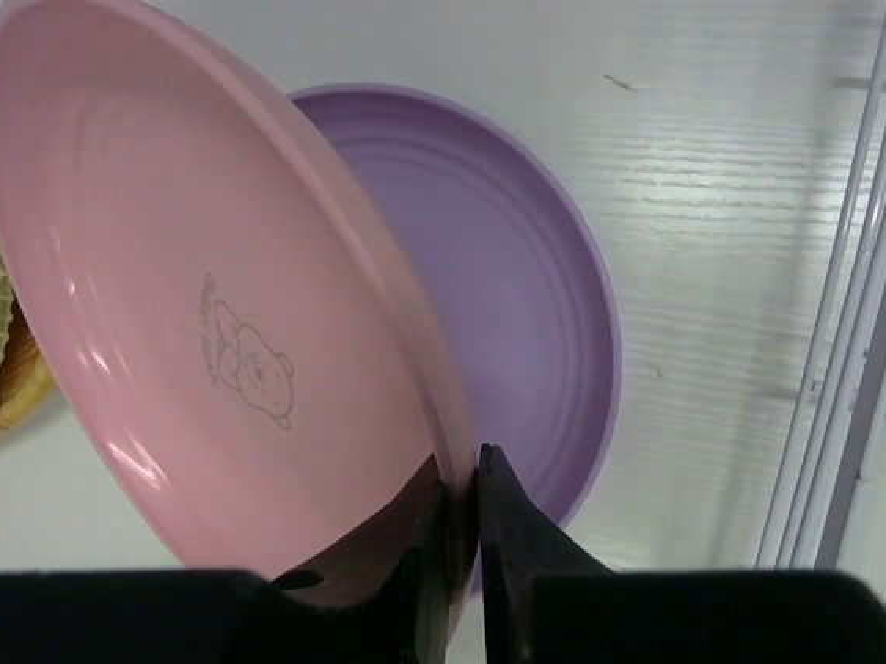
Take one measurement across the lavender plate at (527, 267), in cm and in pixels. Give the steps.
Real span ≈ 15.9 cm
Opposite edges: (399, 89), (602, 460)
Span in the image = sqrt((602 - 399)^2 + (460 - 89)^2) = 423 px
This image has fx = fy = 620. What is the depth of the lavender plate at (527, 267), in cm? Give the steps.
Depth = focal length * real span / span in the image = 620 * 15.9 / 423 = 23.3 cm
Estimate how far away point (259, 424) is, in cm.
19.0
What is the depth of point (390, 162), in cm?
23.8
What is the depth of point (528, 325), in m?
0.237
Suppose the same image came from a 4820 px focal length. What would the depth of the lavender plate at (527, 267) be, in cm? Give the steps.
Depth = focal length * real span / span in the image = 4820 * 15.9 / 423 = 181.2 cm
